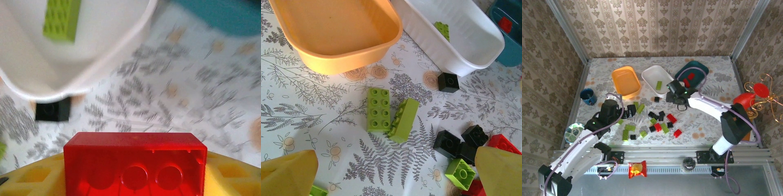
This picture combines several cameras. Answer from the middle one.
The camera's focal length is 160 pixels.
**Is the orange plastic tub at column 342, row 61 less than 9cm away from the gripper tips or not?**
No

